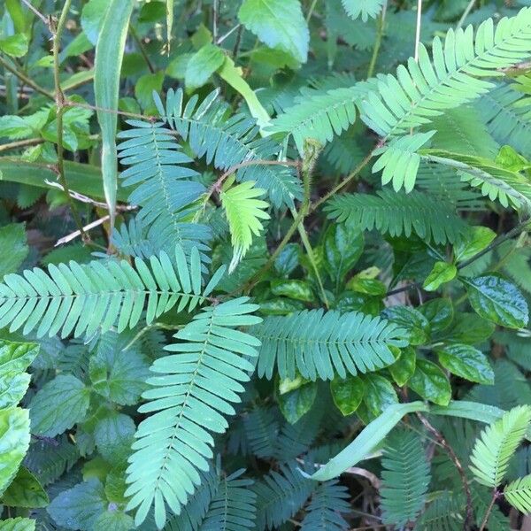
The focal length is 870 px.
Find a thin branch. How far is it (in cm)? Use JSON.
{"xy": [457, 465], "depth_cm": 33.3}
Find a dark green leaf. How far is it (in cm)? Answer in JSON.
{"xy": [342, 250], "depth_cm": 33.9}
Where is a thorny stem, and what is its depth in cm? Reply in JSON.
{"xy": [288, 234], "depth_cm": 29.2}
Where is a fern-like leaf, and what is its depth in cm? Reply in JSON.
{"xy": [189, 407], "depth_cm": 25.9}
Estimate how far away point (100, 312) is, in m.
0.28
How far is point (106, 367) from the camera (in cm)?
31.5
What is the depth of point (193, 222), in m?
0.30
